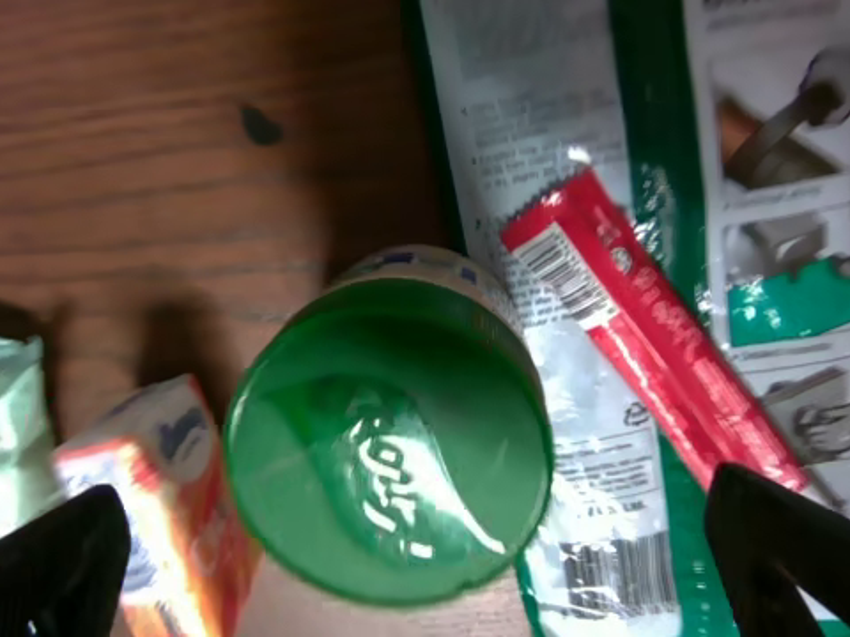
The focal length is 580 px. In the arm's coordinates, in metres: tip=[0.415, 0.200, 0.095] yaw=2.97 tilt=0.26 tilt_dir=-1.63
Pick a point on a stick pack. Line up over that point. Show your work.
Stick pack: at (647, 337)
Going straight down, the gripper lands at: (403, 485)
Offset right in the image ≈ 0.069 m
Offset up in the image ≈ 0.016 m
Image right, in the arm's axes = (cos(yaw), sin(yaw)) = (cos(2.97), sin(2.97)) = (-0.985, 0.171)
Image up, in the arm's axes = (-sin(yaw), cos(yaw)) = (-0.171, -0.985)
Move = offset right · image right + offset up · image up = 0.069 · (-0.985, 0.171) + 0.016 · (-0.171, -0.985) = (-0.071, -0.004) m
New position = tip + move = (0.415, 0.200) + (-0.071, -0.004) = (0.344, 0.196) m
Length of the move = √((-0.071)² + (-0.004)²) = 0.071 m
Lined up before the move (within 0.02 m)? 0.071 ≥ 0.02, so no
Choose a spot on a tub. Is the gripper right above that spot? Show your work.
Tub: at (392, 441)
Going straight down, the gripper lands at: (403, 485)
Offset right in the image ≈ -0.003 m
Offset up in the image ≈ 0.009 m
Image right, in the arm's axes = (cos(yaw), sin(yaw)) = (cos(2.97), sin(2.97)) = (-0.985, 0.171)
Image up, in the arm's axes = (-sin(yaw), cos(yaw)) = (-0.171, -0.985)
Move = offset right · image right + offset up · image up = -0.003 · (-0.985, 0.171) + 0.009 · (-0.171, -0.985) = (0.001, -0.009) m
New position = tip + move = (0.415, 0.200) + (0.001, -0.009) = (0.416, 0.191) m
Length of the move = √(0.001² + (-0.009)²) = 0.009 m
Lined up (within 0.02 m)? 0.009 < 0.02, so yes
